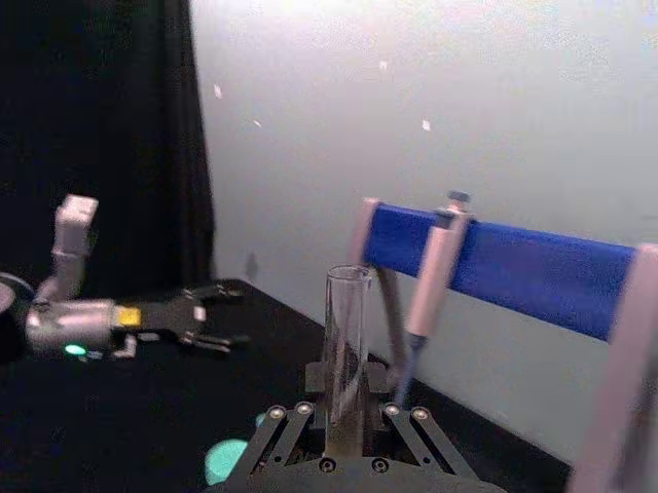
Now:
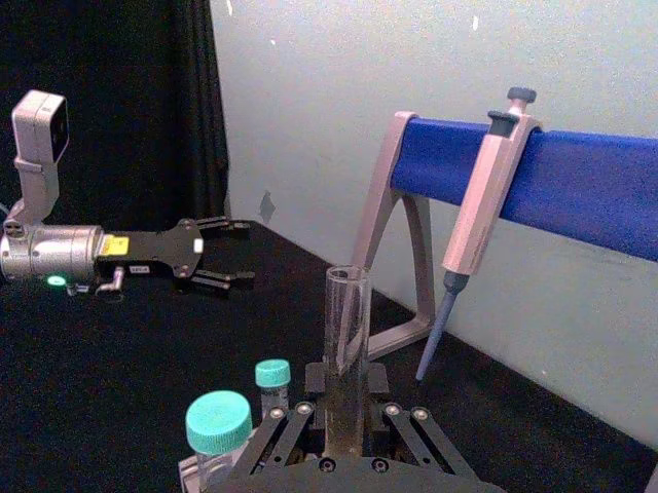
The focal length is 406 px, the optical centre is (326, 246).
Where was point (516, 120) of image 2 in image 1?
[456, 216]
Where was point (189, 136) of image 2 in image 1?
[177, 202]
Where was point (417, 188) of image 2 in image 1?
[385, 262]
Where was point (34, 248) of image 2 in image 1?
[58, 321]
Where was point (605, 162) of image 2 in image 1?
[521, 249]
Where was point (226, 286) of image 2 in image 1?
[226, 349]
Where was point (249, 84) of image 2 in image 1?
[234, 157]
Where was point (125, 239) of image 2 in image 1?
[135, 310]
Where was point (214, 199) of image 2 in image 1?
[201, 260]
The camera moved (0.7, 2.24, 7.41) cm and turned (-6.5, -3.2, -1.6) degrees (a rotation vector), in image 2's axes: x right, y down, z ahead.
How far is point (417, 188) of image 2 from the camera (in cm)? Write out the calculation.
Same point in image 1: (385, 262)
Lens distortion: small
Corrected for the turn = (385, 262) rotated by (6.5, 3.2, 1.6) degrees = (409, 218)
Shift in y = 218 - 188 = 30 px
Pixels from centre = 218 - 246 = -28 px
Depth = (focal length * move down - pixels from centre * move ahead) / shift = (406 * 2.24 - (-28) * 7.41) / 30 = (909.44 - (-207.48)) / 30 = 1116.92 / 30 = 37.2 cm
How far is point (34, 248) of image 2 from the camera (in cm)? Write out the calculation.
Same point in image 1: (58, 321)
Lens distortion: small
Corrected for the turn = (58, 321) rotated by (6.5, 3.2, 1.6) degrees = (91, 266)
Shift in x = 91 - 34 = 57 px
Pixels from centre = 91 - 326 = -235 px
Depth = (focal length * move right - pixels from centre * move ahead) / shift = (406 * 0.7 - (-235) * 7.41) / 57 = (284.2 - (-1741.35)) / 57 = 2025.55 / 57 = 35.5 cm
